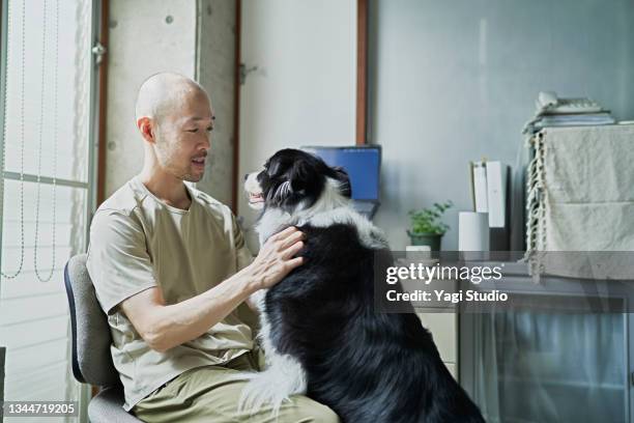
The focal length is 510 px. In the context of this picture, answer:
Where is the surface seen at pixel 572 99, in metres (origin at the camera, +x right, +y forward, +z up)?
(1.06, 2.11, 0.46)

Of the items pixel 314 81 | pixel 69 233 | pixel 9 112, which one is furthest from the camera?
pixel 314 81

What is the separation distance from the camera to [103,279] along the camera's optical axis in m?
1.15

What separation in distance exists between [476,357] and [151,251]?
49.9 inches

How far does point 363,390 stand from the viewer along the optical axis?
1033mm

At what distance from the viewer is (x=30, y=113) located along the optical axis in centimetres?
190

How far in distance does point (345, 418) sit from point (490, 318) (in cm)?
109

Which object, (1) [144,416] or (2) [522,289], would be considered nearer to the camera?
(1) [144,416]

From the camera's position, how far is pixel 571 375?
1898mm

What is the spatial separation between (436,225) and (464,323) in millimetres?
573

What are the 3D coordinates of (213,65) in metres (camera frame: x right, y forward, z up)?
(-0.49, 2.41, 0.69)

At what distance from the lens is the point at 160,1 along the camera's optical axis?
2352mm

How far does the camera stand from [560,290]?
1854mm

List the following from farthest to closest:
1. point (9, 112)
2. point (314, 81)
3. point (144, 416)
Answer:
point (314, 81) > point (9, 112) > point (144, 416)

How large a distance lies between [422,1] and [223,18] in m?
0.97

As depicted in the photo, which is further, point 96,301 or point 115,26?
point 115,26

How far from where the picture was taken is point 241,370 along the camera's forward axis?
1261 mm

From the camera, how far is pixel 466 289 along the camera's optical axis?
1.94 metres

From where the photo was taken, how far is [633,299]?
1.79 meters

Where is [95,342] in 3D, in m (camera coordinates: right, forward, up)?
(-0.52, 1.19, -0.31)

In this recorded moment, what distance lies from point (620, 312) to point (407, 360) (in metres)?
1.19

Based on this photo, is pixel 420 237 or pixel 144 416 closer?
pixel 144 416

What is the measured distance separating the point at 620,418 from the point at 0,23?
2.55 meters
